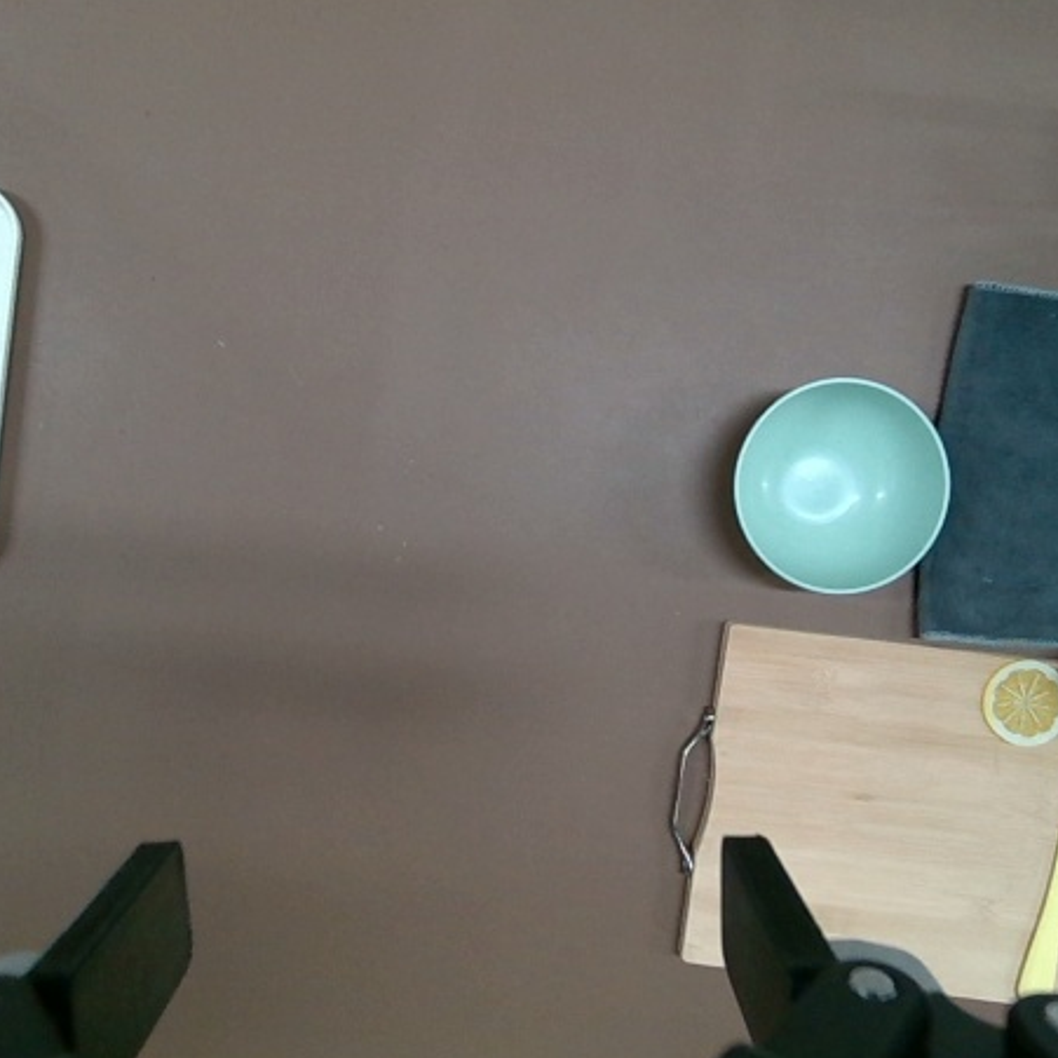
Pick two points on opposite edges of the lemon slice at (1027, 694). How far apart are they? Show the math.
True span ≈ 5.7 cm
Opposite edges: (1027, 660), (1027, 744)
Span in the image = 744 - 660 = 84 px
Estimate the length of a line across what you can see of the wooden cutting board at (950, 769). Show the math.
True span ≈ 21.4 cm
Opposite edges: (925, 962), (966, 650)
Span in the image = √((966 - 925)² + (962 - 650)²) = 315 px
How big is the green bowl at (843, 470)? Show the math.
True span ≈ 13.4 cm
Opposite edges: (842, 378), (842, 592)
Span in the image = 592 - 378 = 214 px
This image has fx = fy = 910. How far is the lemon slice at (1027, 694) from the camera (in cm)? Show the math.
Depth = focal length · true span / span in the image = 910 · 5.7 / 84 = 61.8 cm
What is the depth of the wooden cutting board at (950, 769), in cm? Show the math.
Depth = focal length · true span / span in the image = 910 · 21.4 / 315 = 61.8 cm
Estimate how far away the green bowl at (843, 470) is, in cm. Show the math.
Depth = focal length · true span / span in the image = 910 · 13.4 / 214 = 57.0 cm
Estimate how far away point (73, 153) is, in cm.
60.2
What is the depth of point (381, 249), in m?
0.60
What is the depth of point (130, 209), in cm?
60.4
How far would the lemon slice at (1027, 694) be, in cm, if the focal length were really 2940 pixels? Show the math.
Depth = focal length · true span / span in the image = 2940 · 5.7 / 84 = 199.5 cm
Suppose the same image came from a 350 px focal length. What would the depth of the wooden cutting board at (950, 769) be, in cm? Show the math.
Depth = focal length · true span / span in the image = 350 · 21.4 / 315 = 23.8 cm
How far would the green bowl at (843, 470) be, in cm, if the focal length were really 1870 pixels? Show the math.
Depth = focal length · true span / span in the image = 1870 · 13.4 / 214 = 117.1 cm
